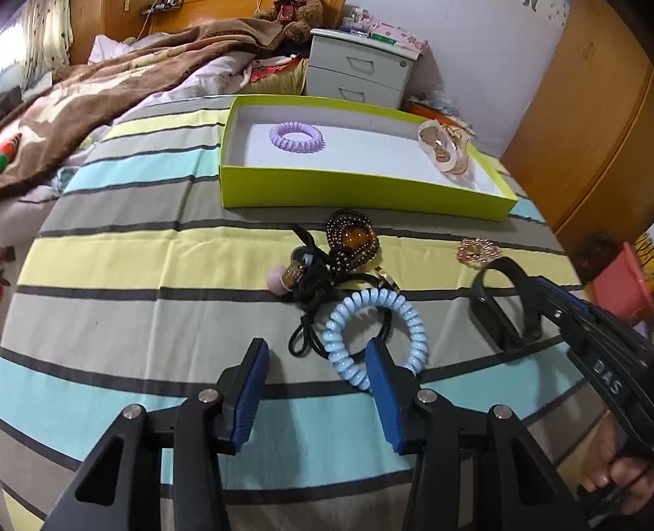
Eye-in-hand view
<question>Less than 9 centimeters between the lens and the spot at (277, 203)? Write 1 for yes and 0 for no.</question>
<answer>0</answer>
<question>Please report the distance between the lens and the spot at (388, 68).</question>
<answer>About 74.9 centimeters.</answer>
<question>Could you check which is nearer to the camera, the spot at (381, 189) or the spot at (412, 96)?</question>
<answer>The spot at (381, 189).</answer>
<question>How much more depth does the spot at (455, 195) have than the spot at (430, 368)?</question>
<answer>About 6.2 centimeters.</answer>
